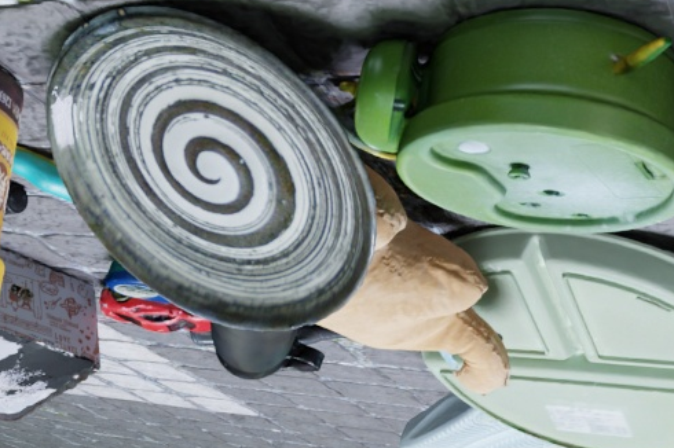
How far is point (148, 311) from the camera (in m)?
1.030
